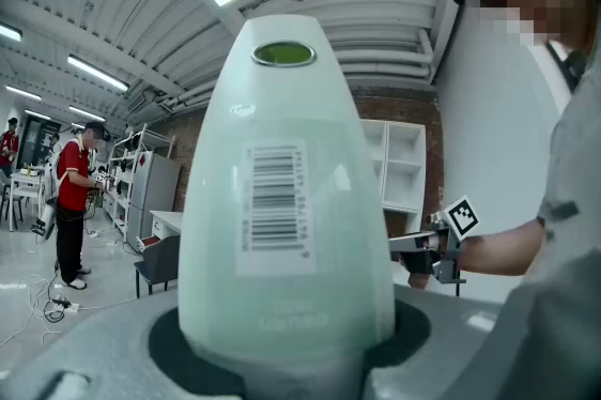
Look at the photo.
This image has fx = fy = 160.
| width across the barcode label | 3.3 centimetres |
| the barcode label observed depth | 7.0 centimetres |
